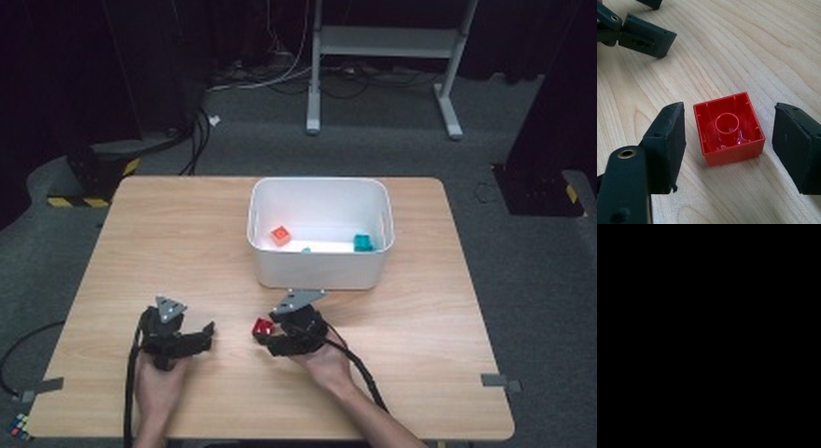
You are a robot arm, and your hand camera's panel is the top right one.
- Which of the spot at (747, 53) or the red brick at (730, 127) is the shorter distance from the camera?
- The red brick at (730, 127)
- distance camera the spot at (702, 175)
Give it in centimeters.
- Approximately 11.7 cm
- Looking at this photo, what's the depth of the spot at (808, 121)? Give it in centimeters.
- Approximately 7.8 cm
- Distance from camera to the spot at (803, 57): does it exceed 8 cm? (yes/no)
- Yes
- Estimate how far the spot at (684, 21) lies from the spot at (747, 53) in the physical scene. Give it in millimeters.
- Approximately 81 mm
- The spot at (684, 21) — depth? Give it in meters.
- Approximately 0.202 m
